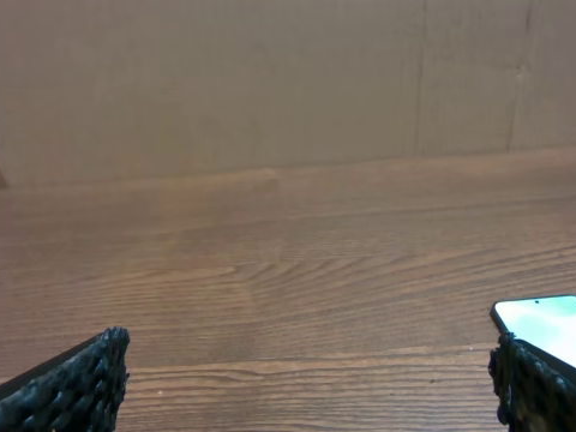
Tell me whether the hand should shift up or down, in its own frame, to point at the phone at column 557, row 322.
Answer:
down
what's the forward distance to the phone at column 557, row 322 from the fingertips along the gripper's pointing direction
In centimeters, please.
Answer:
approx. 16.1 cm
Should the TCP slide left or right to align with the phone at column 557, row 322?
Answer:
right
